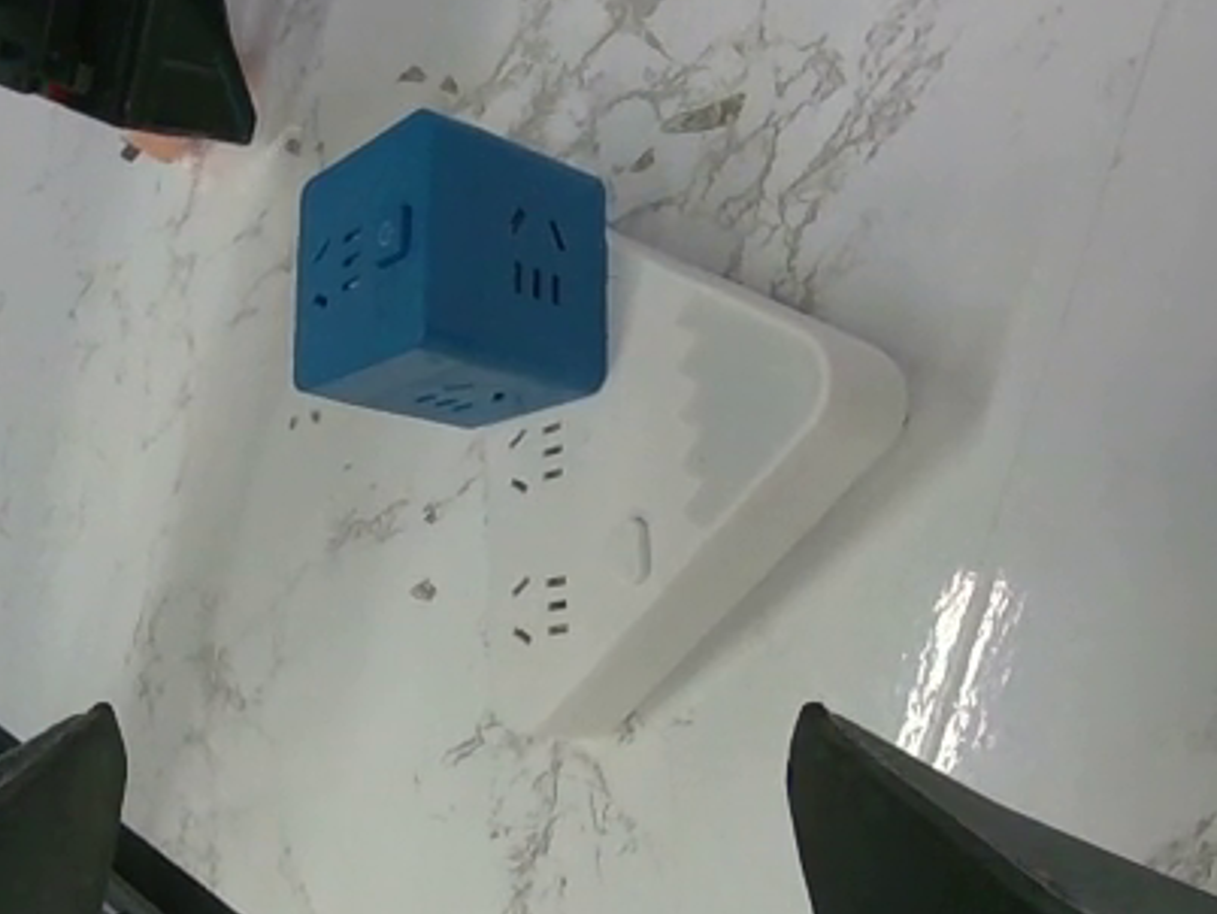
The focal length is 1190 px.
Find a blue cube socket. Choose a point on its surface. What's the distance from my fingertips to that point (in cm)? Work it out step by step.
Where the fingertips would meet: pixel (451, 743), depth: about 14.9 cm
Blue cube socket: pixel (449, 243), depth: about 27.5 cm
Ahead = object depth - fingertip depth = 27.5 - 14.9 = 12.6 cm
Right of the fingertips: about -0.2 cm
Down from the fingertips: about -9.8 cm
Total distance = sqrt(ahead^2 + right^2 + down^2) = sqrt(12.6^2 + (-0.2)^2 + (-9.8)^2) = 16.0 cm
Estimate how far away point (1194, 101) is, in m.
0.257
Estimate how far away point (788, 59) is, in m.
0.322
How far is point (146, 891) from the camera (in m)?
0.476
